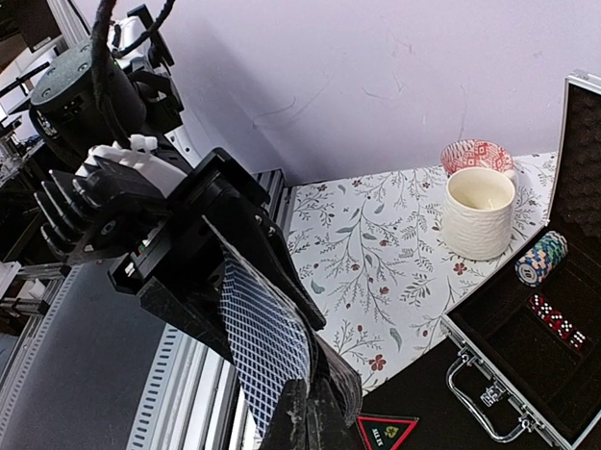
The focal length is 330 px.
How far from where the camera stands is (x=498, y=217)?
0.335 m

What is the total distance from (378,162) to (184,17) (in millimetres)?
464

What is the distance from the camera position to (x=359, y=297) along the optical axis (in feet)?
1.325

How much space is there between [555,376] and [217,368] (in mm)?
393

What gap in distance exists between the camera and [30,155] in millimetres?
2467

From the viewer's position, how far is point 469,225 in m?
0.354

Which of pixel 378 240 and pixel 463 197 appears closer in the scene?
pixel 463 197

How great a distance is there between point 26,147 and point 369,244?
373.9cm

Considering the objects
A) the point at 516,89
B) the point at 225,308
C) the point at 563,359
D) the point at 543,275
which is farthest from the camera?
the point at 516,89

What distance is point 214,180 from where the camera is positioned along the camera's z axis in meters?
0.166

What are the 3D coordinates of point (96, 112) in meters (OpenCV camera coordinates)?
(-0.113, -0.062, 0.150)

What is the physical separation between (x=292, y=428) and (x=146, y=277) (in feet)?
0.391

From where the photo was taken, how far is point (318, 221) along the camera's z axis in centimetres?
52.8

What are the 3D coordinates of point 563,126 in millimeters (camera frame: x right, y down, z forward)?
(273, -102, 253)

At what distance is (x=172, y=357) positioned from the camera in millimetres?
407

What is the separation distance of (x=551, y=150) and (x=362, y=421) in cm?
64.0

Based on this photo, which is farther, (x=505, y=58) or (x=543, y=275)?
(x=505, y=58)

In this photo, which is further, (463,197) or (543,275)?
(463,197)

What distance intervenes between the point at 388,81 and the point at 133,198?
0.528m

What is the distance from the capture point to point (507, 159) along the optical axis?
17.10 inches

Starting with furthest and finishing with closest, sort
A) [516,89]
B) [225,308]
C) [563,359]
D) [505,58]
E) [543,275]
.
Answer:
[516,89]
[505,58]
[543,275]
[563,359]
[225,308]

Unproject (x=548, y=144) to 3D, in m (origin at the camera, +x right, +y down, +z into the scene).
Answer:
(0.517, -0.167, 0.534)

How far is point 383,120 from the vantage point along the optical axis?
1.889 ft
